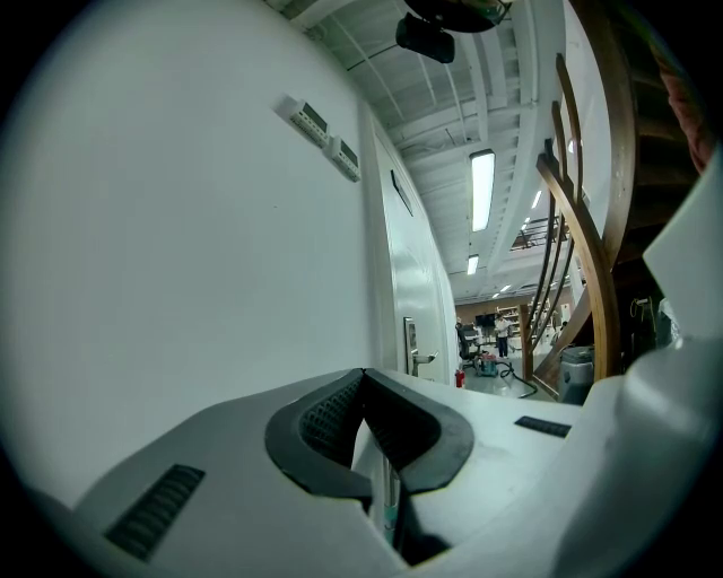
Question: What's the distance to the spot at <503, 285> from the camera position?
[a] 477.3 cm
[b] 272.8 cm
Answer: [a]

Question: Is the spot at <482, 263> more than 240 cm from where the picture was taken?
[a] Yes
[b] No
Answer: [a]

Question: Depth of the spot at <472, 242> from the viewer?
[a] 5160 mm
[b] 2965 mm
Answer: [b]

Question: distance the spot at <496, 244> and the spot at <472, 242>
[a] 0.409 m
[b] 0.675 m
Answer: [b]

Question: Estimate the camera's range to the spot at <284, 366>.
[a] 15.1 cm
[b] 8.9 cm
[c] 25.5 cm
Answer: [a]

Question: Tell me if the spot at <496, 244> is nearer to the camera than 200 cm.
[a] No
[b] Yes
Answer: [a]

